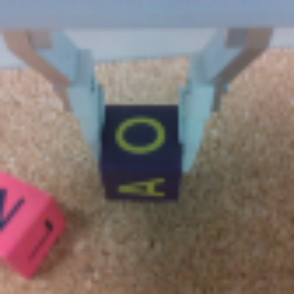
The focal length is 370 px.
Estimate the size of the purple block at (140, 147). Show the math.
Real size ≈ 5.0 cm
Edges: (140, 106), (140, 197)
Size in pixels = 197 − 106 = 91 px
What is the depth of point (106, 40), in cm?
28.3
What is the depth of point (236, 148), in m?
0.237
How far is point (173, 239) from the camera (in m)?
0.204
